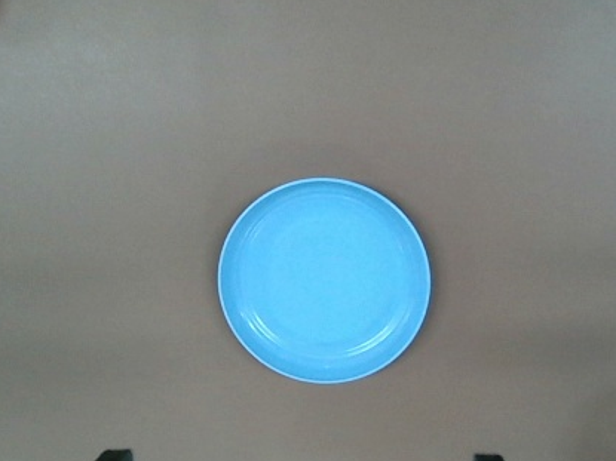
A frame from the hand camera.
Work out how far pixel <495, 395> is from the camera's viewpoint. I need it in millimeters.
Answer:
563 mm or so.
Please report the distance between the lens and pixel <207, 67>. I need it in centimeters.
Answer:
53.8 cm.
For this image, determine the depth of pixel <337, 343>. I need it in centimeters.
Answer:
The depth is 56.3 cm.
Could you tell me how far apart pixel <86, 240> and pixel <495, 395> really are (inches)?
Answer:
Roughly 17.2 in in a straight line.
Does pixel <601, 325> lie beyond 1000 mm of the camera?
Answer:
no
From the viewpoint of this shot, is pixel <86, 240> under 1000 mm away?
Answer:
yes
